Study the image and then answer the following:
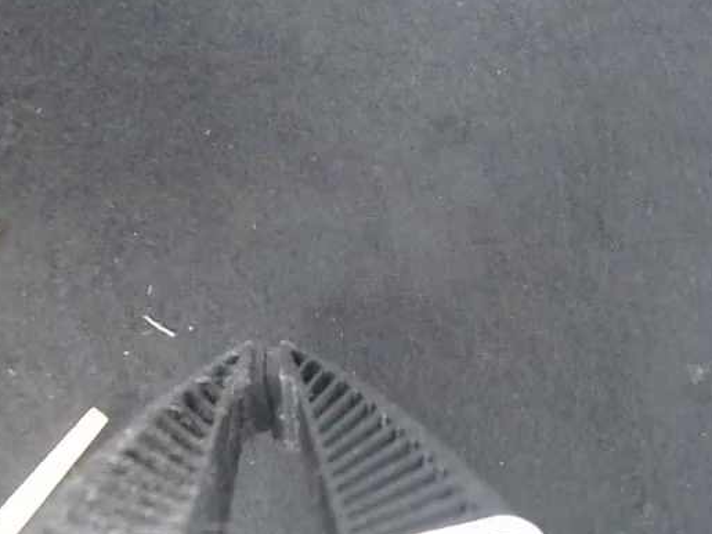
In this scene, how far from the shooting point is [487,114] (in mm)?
169

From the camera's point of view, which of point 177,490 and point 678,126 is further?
point 678,126

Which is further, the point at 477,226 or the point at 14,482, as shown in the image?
the point at 477,226

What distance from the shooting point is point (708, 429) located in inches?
6.62

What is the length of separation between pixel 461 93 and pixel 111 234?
97 millimetres

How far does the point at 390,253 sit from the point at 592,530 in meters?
0.08

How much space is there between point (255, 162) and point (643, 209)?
104mm

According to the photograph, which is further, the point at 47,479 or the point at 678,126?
the point at 678,126

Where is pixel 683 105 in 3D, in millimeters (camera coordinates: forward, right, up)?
(181, 90, 45)

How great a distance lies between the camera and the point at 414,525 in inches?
3.44

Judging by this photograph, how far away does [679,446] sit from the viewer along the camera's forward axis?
16.6 cm

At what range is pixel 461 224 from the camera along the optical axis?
0.16 m

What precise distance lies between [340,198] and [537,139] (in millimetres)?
56

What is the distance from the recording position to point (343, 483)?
95 millimetres

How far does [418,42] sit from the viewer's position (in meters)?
0.17

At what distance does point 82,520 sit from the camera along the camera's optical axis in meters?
0.08

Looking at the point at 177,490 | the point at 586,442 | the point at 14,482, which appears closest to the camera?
the point at 177,490

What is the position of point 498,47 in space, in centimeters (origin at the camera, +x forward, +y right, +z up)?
(17.3, 3.8, 5.9)

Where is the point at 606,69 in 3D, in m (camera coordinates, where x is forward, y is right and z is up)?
(0.178, 0.068, 0.054)

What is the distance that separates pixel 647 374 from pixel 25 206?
0.522 feet

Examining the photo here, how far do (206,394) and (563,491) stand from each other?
0.10m

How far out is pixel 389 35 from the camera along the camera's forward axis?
0.17m

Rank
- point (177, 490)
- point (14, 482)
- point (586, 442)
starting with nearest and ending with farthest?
point (177, 490) → point (14, 482) → point (586, 442)
